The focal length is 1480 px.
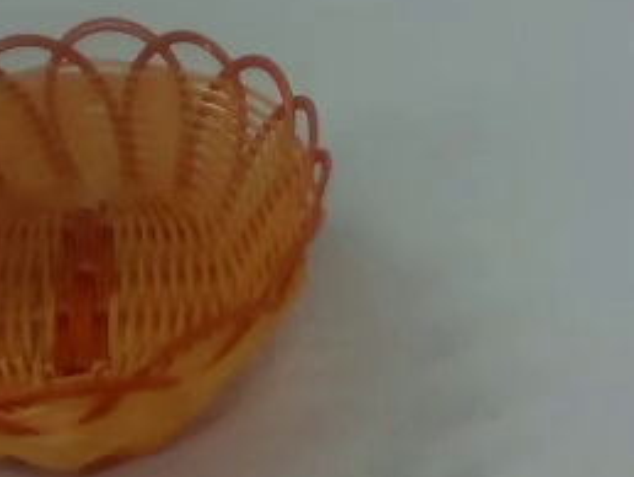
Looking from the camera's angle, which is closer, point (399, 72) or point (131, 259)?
point (131, 259)

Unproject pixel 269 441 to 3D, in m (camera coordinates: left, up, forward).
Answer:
(0.011, -0.049, 0.355)

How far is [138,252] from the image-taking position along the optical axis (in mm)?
402

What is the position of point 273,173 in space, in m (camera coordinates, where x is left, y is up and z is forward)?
(0.011, 0.017, 0.392)

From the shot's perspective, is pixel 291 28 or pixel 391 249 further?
pixel 291 28

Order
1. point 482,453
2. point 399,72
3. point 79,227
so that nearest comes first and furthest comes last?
point 482,453 → point 79,227 → point 399,72

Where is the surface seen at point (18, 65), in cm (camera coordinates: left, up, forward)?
(10.8, 6.3, 53.6)

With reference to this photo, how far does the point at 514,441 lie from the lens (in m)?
0.354

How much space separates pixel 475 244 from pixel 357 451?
96mm

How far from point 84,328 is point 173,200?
0.205 ft

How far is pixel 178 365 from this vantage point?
12.49 inches

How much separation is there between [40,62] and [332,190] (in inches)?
5.57

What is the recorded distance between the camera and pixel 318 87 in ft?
1.687

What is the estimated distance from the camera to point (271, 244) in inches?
14.60

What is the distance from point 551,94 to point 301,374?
17.1 centimetres

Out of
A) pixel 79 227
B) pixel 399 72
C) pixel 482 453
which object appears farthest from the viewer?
pixel 399 72

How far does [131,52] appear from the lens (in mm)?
541

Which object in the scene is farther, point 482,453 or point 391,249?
point 391,249

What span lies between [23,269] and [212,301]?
6.0cm

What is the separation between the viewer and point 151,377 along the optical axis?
0.999ft

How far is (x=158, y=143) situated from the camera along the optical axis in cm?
43.3

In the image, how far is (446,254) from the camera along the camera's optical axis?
1.389 feet

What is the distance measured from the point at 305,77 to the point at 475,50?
0.062 m
